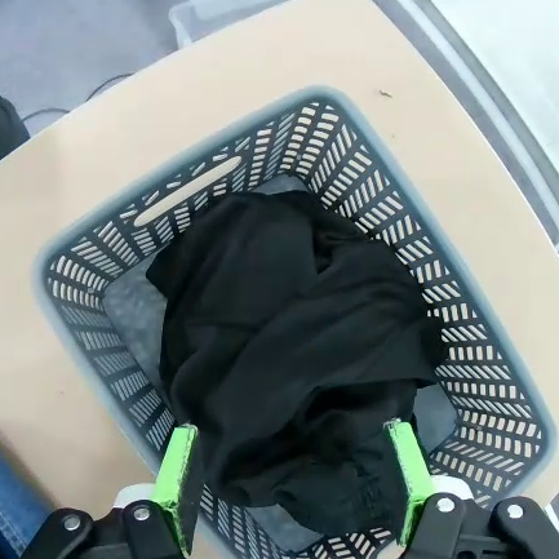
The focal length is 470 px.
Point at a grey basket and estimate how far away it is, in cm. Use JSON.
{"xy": [313, 134], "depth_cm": 32.5}
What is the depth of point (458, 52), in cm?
145.8
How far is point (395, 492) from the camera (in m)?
0.124
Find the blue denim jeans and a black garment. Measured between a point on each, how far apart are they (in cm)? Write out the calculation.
Blue denim jeans: pixel (17, 511), depth ≈ 27.7 cm
Black garment: pixel (301, 341), depth ≈ 25.7 cm
Offset across the image ≈ 24.2 cm
Depth offset = 27.7 - 25.7 = 2.0 cm
Total distance = √(offset across the image² + depth offset²) = √(24.2² + 2.0²) = 24.3 cm
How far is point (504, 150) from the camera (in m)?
1.478
